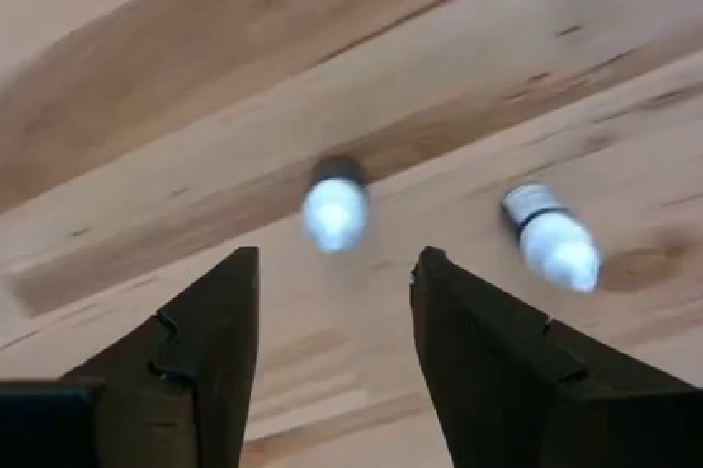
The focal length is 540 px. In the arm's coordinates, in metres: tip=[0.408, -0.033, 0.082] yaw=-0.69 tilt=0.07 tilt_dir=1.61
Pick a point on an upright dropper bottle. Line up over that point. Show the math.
Upright dropper bottle: at (334, 210)
Going straight down, the gripper lands at: (339, 211)
Gap right in the image ≈ -0.001 m
Gap up in the image ≈ 0.000 m
Image right, in the arm's axes = (cos(yaw), sin(yaw)) = (cos(-0.69), sin(-0.69)) = (0.771, -0.637)
Image up, in the arm's axes = (-sin(yaw), cos(yaw)) = (0.637, 0.771)
Move = gap right × image right + gap up × image up = -0.001 × (0.771, -0.637) + 0.000 × (0.637, 0.771) = (-0.001, 0.001) m
Goal = tip + move = (0.408, -0.033) + (-0.001, 0.001) = (0.407, -0.032) m
Distance to move = √((-0.001)² + 0.001²) = 0.001 m
Lined up before the move (within 0.02 m)? 0.001 < 0.02, so yes
